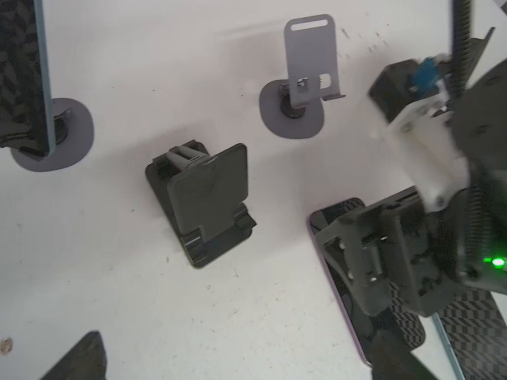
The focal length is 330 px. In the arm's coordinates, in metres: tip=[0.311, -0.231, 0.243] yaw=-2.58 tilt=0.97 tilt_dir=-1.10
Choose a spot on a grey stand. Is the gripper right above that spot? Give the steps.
Grey stand: at (73, 148)
Spot straight below the gripper: (197, 351)
Error right in the picture ≈ -0.138 m
Error up in the picture ≈ 0.178 m
Picture right, in the arm's axes = (cos(yaw), sin(yaw)) = (cos(-2.58), sin(-2.58)) = (-0.846, -0.533)
Picture up, in the arm's axes = (-sin(yaw), cos(yaw)) = (0.533, -0.846)
Move = error right × picture right + error up × picture up = -0.138 × (-0.846, -0.533) + 0.178 × (0.533, -0.846) = (0.212, -0.077) m
Goal = tip + move = (0.311, -0.231) + (0.212, -0.077) = (0.523, -0.308) m
Length of the move = √(0.212² + (-0.077)²) = 0.226 m
Lined up (within 0.02 m)? 0.226 ≥ 0.02, so no
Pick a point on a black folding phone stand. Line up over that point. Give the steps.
Black folding phone stand: at (197, 183)
Spot straight below the gripper: (197, 351)
Error right in the picture ≈ -0.008 m
Error up in the picture ≈ 0.108 m
Picture right, in the arm's axes = (cos(yaw), sin(yaw)) = (cos(-2.58), sin(-2.58)) = (-0.846, -0.533)
Picture up, in the arm's axes = (-sin(yaw), cos(yaw)) = (0.533, -0.846)
Move = error right × picture right + error up × picture up = -0.008 × (-0.846, -0.533) + 0.108 × (0.533, -0.846) = (0.064, -0.087) m
Goal = tip + move = (0.311, -0.231) + (0.064, -0.087) = (0.375, -0.318) m
Length of the move = √(0.064² + (-0.087)²) = 0.108 m
Lined up before the move (within 0.02 m)? 0.108 ≥ 0.02, so no
